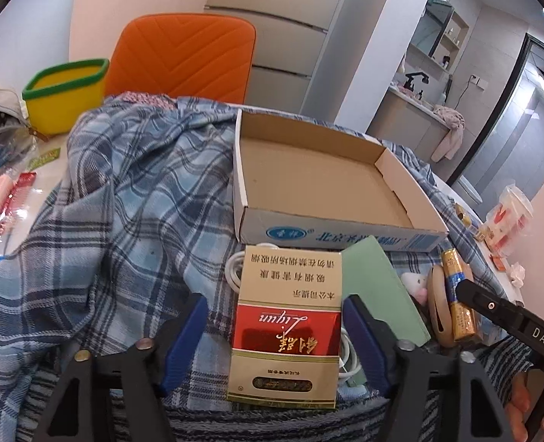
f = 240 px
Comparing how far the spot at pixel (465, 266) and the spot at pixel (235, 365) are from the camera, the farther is the spot at pixel (465, 266).
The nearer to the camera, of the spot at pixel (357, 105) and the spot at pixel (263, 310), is the spot at pixel (263, 310).
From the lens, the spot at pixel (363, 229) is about 19 centimeters away.
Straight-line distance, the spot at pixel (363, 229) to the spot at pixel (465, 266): 12 centimeters.
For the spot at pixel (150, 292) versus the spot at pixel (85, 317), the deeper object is the spot at pixel (150, 292).
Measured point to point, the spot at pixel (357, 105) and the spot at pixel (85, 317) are 138 centimeters apart.
